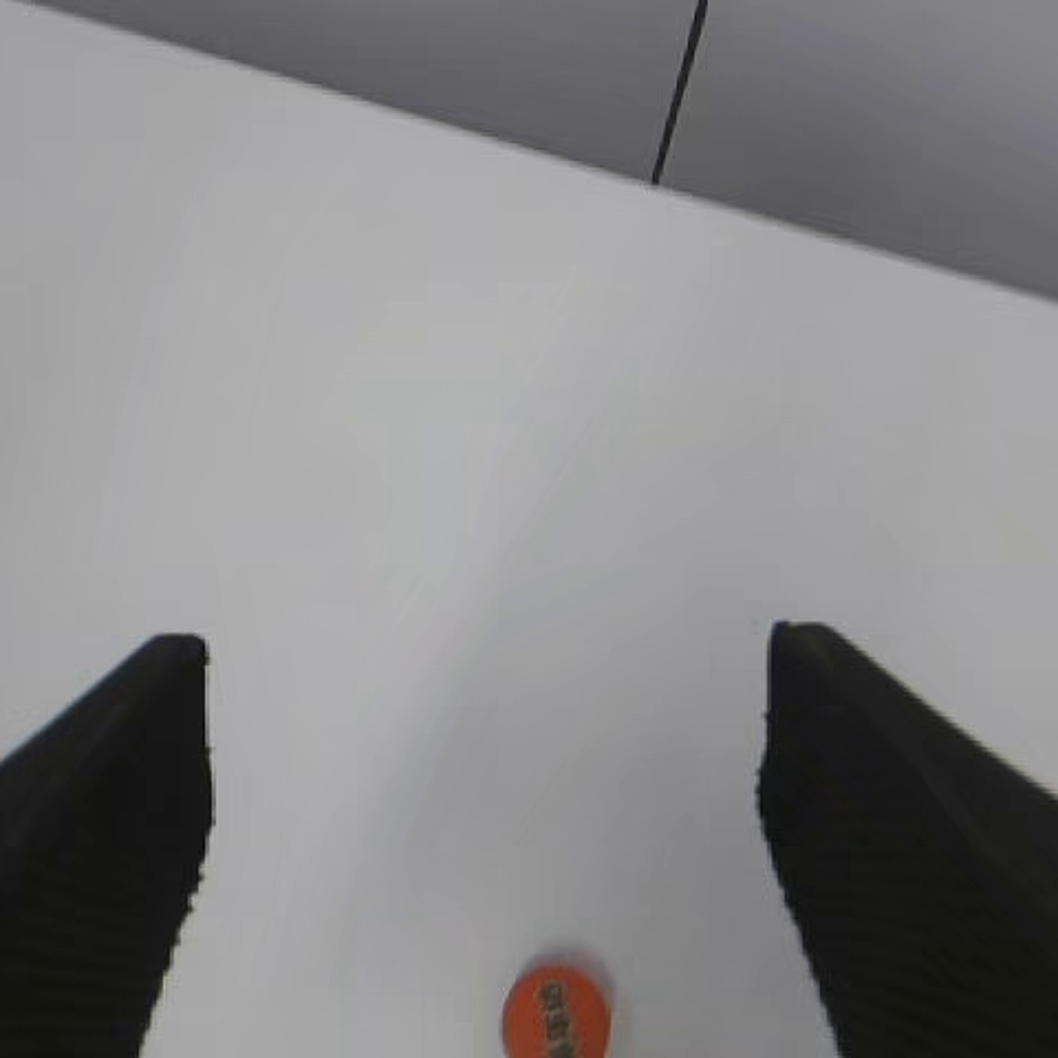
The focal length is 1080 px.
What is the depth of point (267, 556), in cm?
36.1
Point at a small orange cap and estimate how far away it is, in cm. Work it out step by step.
Location: (554, 1012)
Endpoints: (505, 1010), (609, 1010)
Apparent span = 609 − 505 = 104 px
Real span ≈ 2.9 cm
Distance = focal length × real span / apparent span = 1080 × 2.9 / 104 = 30.1 cm
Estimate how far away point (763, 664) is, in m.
0.355
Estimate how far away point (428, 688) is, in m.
0.345
